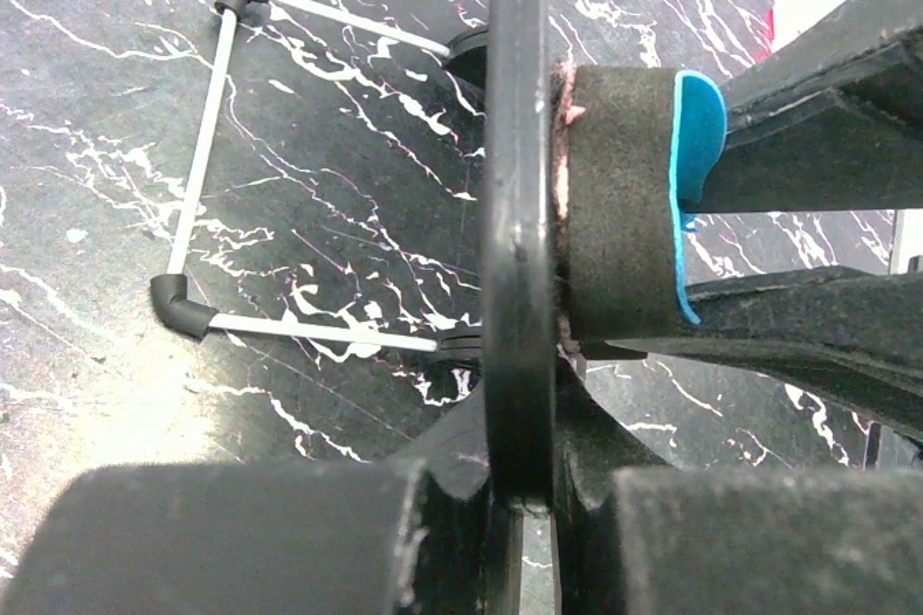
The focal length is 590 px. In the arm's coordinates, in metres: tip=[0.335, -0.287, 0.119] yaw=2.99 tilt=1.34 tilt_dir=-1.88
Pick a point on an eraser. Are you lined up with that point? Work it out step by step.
Eraser: pixel (629, 204)
Going straight down, the gripper lands at: (386, 432)
Error right in the picture: about -0.037 m, ignoring height (the point only appears right of the landing spot because of the viewpoint)
Error up in the picture: about -0.006 m, ignoring height (the point only appears above the landing spot because of the viewpoint)
Picture right, in the arm's axes = (cos(yaw), sin(yaw)) = (cos(2.99), sin(2.99)) = (-0.989, 0.151)
Picture up, in the arm's axes = (-sin(yaw), cos(yaw)) = (-0.151, -0.989)
Move = error right * picture right + error up * picture up = -0.037 * (-0.989, 0.151) + (-0.006) * (-0.151, -0.989) = (0.037, 0.000) m
New position = tip + move = (0.335, -0.287) + (0.037, 0.000) = (0.372, -0.287) m
Length of the move = sqrt(0.037^2 + 0.000^2) = 0.037 m
Lined up (within 0.02 m)? 0.037 >= 0.02, so no
